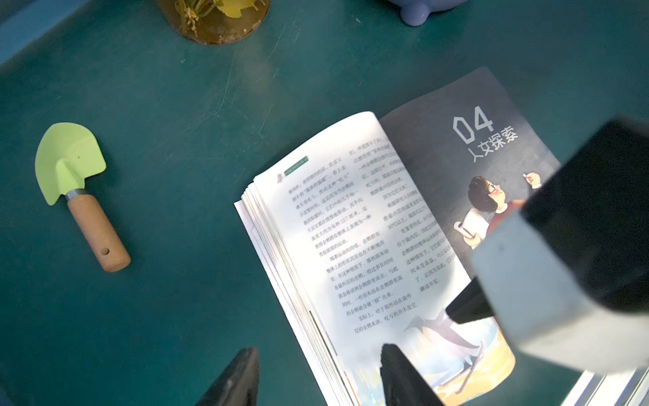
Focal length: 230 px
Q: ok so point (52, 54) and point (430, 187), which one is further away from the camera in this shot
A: point (52, 54)
